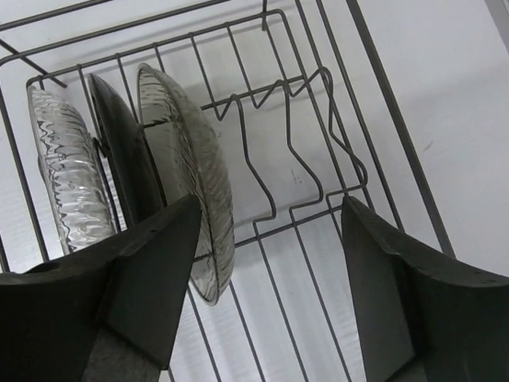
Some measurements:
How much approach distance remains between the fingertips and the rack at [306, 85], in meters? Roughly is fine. 0.17 meters
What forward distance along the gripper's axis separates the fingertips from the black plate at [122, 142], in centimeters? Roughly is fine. 3 centimeters
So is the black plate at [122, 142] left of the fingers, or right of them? Left
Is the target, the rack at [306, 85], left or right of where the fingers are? Right
